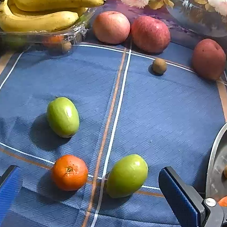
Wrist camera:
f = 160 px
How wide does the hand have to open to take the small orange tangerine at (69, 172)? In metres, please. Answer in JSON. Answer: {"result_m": 0.038}
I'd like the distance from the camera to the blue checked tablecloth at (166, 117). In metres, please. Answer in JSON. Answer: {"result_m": 0.217}
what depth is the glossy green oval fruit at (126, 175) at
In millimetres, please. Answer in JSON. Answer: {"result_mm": 154}
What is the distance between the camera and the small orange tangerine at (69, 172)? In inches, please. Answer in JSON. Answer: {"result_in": 6.2}
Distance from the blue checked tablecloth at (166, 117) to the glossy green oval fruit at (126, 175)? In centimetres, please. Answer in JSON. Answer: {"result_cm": 11.3}
